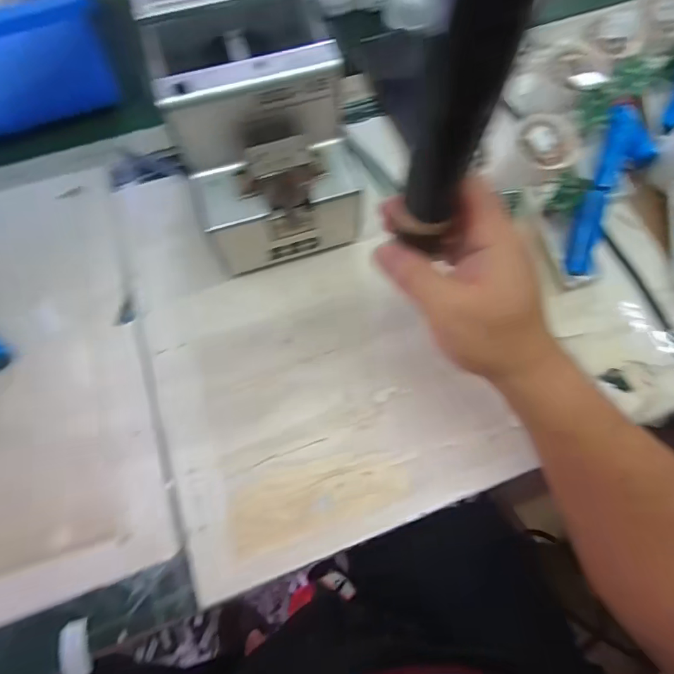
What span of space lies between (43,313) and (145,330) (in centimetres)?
9.1

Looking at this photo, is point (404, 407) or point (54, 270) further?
point (54, 270)

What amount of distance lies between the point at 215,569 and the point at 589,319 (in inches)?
14.24

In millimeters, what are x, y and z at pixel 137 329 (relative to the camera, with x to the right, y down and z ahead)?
(-173, -8, 369)

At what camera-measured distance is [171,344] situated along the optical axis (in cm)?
36.9

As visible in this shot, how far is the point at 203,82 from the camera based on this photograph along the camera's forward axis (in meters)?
0.271

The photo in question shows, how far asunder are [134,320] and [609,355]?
0.412 metres

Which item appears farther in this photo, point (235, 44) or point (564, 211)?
point (564, 211)

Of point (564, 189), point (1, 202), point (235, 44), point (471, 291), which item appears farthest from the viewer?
point (1, 202)

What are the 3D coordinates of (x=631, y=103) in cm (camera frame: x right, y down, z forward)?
(30.3, -24.1, 42.1)

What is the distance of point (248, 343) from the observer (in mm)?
377

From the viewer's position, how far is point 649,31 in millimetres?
404

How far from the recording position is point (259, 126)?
1.026ft

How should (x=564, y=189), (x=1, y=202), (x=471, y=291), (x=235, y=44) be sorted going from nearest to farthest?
(x=471, y=291) < (x=235, y=44) < (x=564, y=189) < (x=1, y=202)

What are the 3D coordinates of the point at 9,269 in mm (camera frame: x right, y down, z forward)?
(-294, -62, 381)

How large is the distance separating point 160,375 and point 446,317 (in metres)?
0.246

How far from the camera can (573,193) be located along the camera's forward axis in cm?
35.6

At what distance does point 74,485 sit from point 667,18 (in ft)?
2.326

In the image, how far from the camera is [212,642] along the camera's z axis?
0.914 metres

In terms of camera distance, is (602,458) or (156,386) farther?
(156,386)

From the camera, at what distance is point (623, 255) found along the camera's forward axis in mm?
389

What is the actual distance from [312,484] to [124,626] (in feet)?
0.520

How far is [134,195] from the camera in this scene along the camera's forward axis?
41.4 cm
